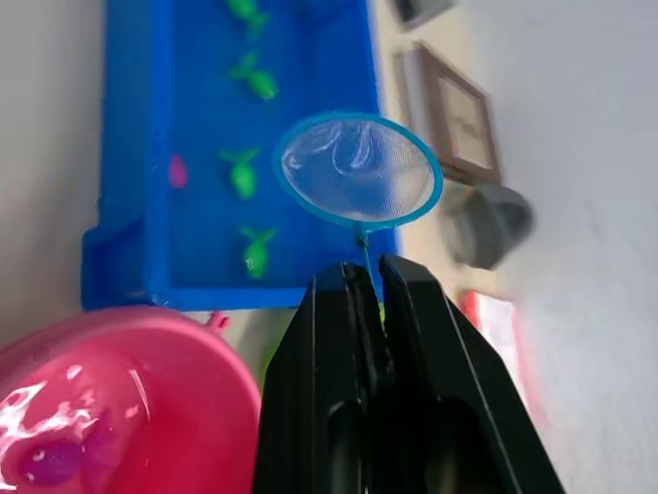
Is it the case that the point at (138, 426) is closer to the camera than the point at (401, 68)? yes
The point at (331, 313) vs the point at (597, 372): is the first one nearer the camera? yes
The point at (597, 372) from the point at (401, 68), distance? around 556 mm
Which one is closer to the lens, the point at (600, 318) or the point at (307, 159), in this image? the point at (307, 159)
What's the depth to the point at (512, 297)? around 697 mm
